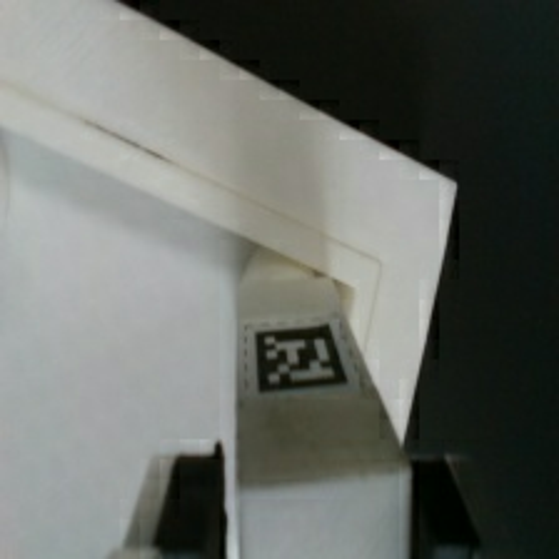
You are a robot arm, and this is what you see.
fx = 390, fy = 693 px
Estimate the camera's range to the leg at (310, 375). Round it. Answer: approx. 8 centimeters
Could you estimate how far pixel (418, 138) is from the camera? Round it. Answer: approx. 15 centimeters
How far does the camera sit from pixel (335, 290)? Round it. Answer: approx. 12 centimeters
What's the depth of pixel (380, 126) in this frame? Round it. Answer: approx. 15 centimeters
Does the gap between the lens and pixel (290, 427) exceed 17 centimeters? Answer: no
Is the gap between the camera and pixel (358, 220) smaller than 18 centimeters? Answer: yes
